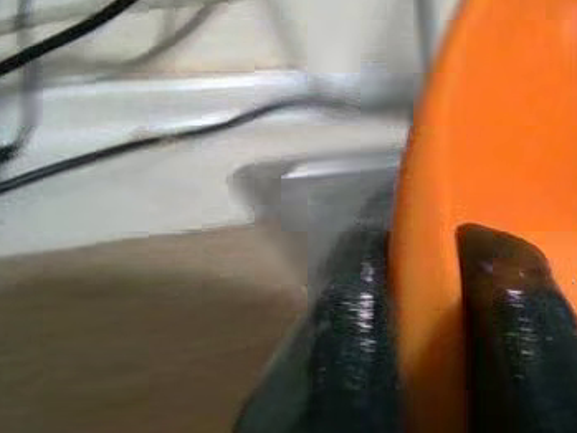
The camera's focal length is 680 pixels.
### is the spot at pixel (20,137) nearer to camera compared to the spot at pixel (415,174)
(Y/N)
N.

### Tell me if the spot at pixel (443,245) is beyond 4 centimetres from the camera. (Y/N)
Y.

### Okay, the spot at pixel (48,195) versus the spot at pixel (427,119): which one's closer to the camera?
The spot at pixel (427,119), it seems.

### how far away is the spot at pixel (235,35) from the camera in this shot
The depth is 47.3 centimetres.

